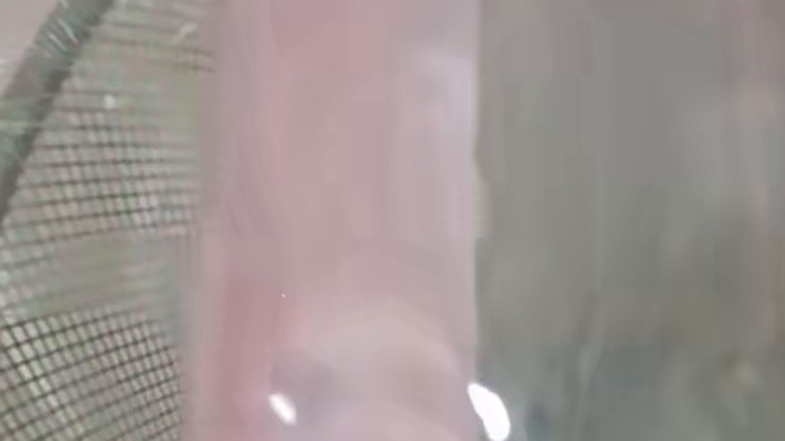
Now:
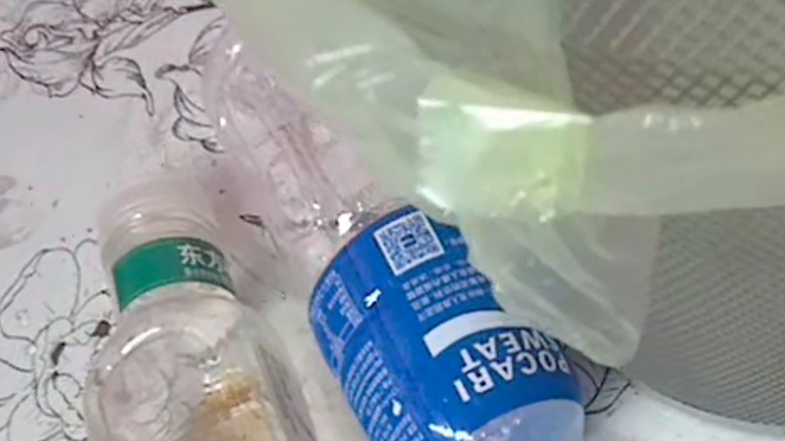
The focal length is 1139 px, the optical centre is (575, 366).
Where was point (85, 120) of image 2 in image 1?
out of view
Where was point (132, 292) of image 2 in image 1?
out of view
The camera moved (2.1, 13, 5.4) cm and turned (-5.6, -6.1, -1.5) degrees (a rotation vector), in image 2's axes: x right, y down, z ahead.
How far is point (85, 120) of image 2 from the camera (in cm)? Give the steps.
Match in image 1: out of view, so can't triangulate
Estimated depth ≈ 46.8 cm
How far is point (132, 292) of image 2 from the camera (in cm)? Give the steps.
Match in image 1: out of view, so can't triangulate
Estimated depth ≈ 37.2 cm
